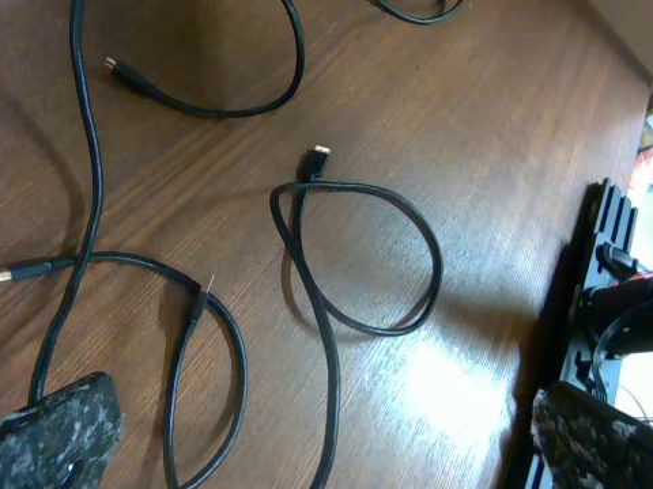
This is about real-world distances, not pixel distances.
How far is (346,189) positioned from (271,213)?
0.070m

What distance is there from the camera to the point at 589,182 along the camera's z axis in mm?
531

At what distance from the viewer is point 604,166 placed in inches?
21.98

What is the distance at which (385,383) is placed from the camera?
1.063 feet

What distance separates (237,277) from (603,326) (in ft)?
1.078

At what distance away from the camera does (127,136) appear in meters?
0.297

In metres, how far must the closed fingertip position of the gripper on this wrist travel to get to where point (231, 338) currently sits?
0.203

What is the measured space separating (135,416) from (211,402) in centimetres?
4.2

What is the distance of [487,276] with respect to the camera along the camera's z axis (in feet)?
1.324

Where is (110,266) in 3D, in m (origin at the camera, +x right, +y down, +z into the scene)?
(-0.129, 0.014, 0.268)

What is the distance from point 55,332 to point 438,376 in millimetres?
265

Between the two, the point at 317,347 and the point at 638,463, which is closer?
the point at 638,463

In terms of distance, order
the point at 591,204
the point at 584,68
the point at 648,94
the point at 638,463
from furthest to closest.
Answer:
1. the point at 648,94
2. the point at 584,68
3. the point at 591,204
4. the point at 638,463

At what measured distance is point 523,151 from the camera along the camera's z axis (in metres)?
0.488

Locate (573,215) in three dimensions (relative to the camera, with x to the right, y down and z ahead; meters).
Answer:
(0.282, -0.033, 0.494)

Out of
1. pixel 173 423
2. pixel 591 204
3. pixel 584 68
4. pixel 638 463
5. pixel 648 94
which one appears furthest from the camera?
pixel 648 94

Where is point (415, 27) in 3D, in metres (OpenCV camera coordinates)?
(0.096, -0.233, 0.470)

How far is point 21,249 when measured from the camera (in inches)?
9.88

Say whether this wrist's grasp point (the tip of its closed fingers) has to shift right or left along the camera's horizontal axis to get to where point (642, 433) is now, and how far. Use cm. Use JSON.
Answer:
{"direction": "right", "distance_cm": 4.9}

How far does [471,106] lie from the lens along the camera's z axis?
47.2 cm

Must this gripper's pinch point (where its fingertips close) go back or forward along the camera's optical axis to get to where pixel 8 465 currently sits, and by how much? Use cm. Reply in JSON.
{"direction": "back", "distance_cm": 3.1}

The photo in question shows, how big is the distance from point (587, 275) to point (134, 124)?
1.383 feet

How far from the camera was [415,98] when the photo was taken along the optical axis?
0.435 m

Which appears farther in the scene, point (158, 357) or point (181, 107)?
point (181, 107)

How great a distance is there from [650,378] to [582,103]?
1748 mm

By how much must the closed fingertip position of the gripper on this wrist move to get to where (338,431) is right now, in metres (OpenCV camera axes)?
(0.006, 0.093, 0.203)

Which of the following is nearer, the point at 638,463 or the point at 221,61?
the point at 638,463
